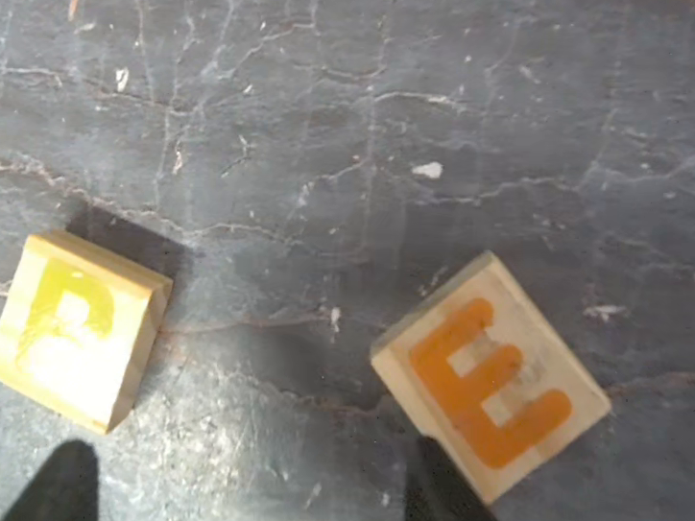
quick q: the spot at pixel (233, 155) under 20 centimeters from the cam? True or false?
=> True.
What is the true 3D distance from the spot at pixel (553, 487) to the spot at pixel (536, 204)? Reply in plain English.
=> Around 5 centimeters, point to point.
How much distance separates the camera from the spot at pixel (536, 204)? Reply in plain English.
=> Approximately 14 centimeters.
what is distance between the spot at pixel (493, 122) and the spot at pixel (537, 231)
Reply in plain English.
=> They're about 2 centimeters apart.
Next, the distance between the spot at pixel (233, 155) and the spot at pixel (620, 450). Reply in plain English.
=> I'd say 9 centimeters.
What's the camera's distance to the spot at pixel (620, 450)? Reply in plain English.
=> 14 centimeters, roughly.
Tell me how far into the scene the spot at pixel (537, 231) sits, measured from the camera. Reply in plain English.
=> I'd estimate 14 centimeters.
